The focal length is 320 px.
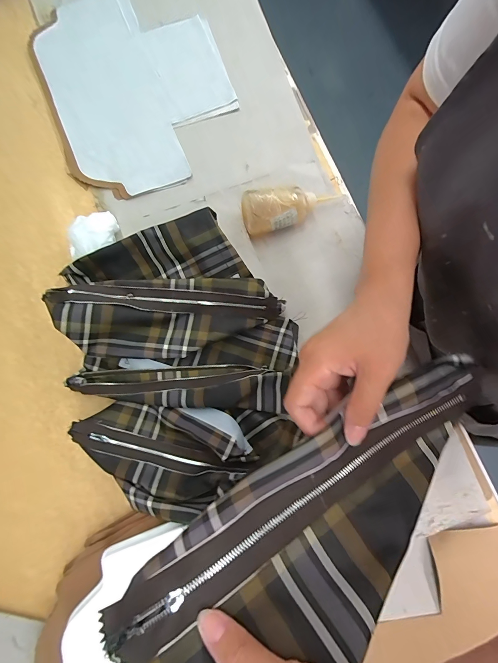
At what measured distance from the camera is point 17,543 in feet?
1.447

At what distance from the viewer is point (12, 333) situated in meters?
0.487

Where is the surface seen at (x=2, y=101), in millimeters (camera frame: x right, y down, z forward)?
(-421, -393, 539)

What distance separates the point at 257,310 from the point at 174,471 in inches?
10.15

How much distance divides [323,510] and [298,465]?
39 mm

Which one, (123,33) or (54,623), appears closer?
(54,623)

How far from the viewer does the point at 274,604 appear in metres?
0.197

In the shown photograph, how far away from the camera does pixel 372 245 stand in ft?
0.880

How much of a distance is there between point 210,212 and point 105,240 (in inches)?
6.36

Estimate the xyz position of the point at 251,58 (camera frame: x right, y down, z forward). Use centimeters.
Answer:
(0.5, -51.0, 59.1)

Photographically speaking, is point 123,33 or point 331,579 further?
point 123,33

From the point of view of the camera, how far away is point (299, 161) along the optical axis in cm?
54.9

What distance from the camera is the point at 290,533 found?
0.706 ft

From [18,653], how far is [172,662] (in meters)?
0.396

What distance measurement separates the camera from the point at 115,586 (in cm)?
36.7

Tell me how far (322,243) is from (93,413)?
453mm

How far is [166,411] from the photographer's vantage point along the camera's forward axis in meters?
0.451

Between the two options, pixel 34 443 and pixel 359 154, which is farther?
pixel 359 154

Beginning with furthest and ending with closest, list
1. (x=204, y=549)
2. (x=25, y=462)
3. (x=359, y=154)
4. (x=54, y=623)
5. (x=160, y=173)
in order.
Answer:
1. (x=359, y=154)
2. (x=160, y=173)
3. (x=25, y=462)
4. (x=54, y=623)
5. (x=204, y=549)

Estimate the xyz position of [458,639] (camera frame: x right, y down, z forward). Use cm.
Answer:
(27.4, 40.4, 41.4)

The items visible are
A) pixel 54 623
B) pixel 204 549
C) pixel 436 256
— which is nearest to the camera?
pixel 204 549

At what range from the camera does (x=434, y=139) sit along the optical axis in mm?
223

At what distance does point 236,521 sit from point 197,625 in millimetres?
56
